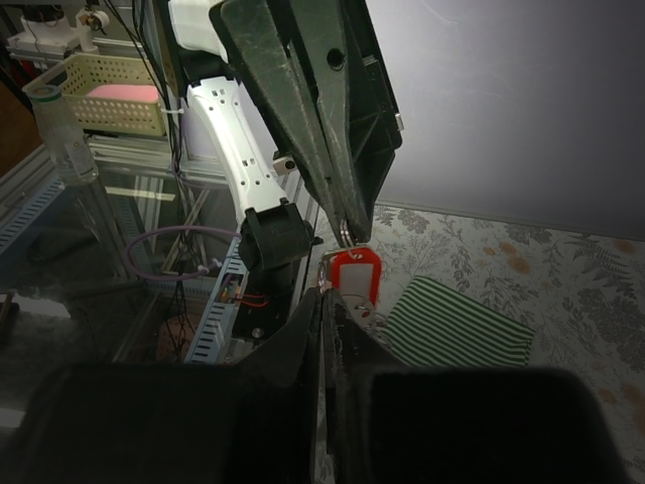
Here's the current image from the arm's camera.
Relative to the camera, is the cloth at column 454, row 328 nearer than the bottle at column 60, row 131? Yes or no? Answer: yes
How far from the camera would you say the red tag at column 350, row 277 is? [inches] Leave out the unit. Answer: 6.6
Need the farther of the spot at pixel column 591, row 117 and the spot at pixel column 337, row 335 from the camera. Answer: spot at pixel column 591, row 117
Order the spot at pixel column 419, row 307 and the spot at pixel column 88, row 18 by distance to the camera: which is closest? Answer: spot at pixel column 419, row 307
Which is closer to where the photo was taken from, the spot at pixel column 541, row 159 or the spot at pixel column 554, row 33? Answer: spot at pixel column 554, row 33
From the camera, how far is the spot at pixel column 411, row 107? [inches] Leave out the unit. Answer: 27.3
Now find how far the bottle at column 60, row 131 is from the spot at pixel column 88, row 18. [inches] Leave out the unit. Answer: 25.6
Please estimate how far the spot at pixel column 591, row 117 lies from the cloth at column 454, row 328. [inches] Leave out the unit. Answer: 17.5
